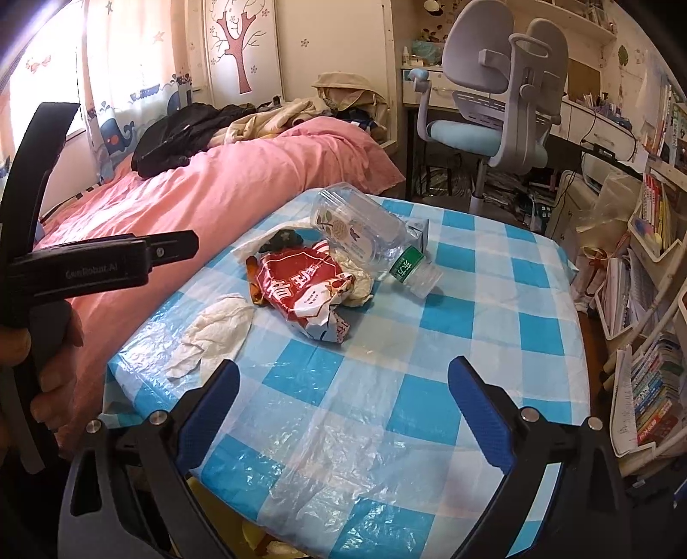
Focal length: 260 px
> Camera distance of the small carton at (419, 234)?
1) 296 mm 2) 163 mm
1)
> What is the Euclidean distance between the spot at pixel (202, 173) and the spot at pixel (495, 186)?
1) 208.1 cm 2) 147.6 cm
2)
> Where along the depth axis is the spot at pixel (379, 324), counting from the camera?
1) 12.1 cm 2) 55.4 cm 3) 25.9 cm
3)
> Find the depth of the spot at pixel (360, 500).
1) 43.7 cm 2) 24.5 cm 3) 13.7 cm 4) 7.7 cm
3)
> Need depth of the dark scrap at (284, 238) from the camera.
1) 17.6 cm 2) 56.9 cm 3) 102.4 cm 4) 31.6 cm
4)
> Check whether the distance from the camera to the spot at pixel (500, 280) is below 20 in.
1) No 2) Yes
2)
